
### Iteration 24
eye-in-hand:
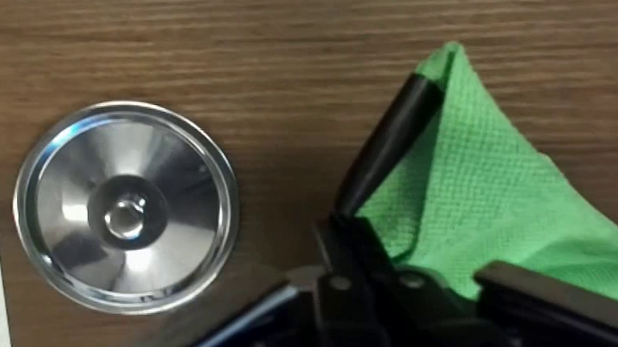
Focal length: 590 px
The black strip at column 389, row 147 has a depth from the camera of 17.9cm.

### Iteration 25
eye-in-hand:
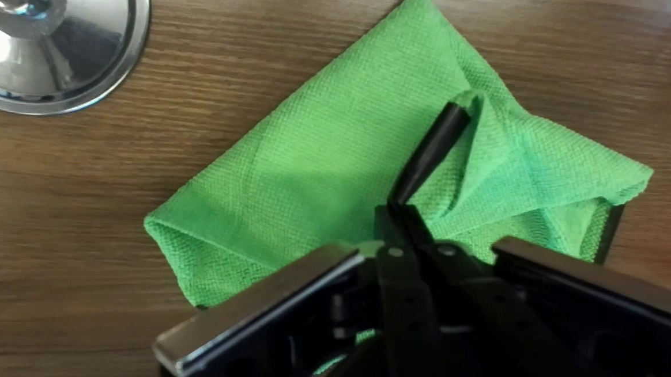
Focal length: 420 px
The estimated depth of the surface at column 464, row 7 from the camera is 21.7cm.
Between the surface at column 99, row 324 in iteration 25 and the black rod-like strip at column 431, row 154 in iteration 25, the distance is 20.0cm.
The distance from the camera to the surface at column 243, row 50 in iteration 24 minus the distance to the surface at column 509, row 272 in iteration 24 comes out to 11.9cm.
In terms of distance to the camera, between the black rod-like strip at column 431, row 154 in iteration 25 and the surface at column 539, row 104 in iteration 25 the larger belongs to the surface at column 539, row 104 in iteration 25.
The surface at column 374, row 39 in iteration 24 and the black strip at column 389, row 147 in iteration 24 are 9.5cm apart.
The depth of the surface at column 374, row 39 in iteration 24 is 26.0cm.
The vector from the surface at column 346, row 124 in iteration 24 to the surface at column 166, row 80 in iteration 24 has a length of 8.2cm.
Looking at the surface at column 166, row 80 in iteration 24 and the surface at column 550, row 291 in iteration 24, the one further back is the surface at column 166, row 80 in iteration 24.
